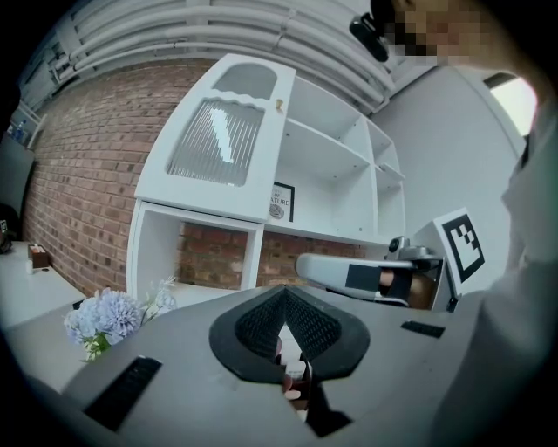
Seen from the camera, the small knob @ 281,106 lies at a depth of 30.6 cm.
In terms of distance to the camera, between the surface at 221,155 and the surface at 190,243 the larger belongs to the surface at 190,243.
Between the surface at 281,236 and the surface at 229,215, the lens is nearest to the surface at 229,215.
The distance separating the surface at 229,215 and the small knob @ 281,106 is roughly 33.8 cm.
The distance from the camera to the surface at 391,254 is 12.5 cm.
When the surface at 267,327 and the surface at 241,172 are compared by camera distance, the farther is the surface at 241,172.
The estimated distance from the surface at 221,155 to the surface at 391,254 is 34.5 cm.
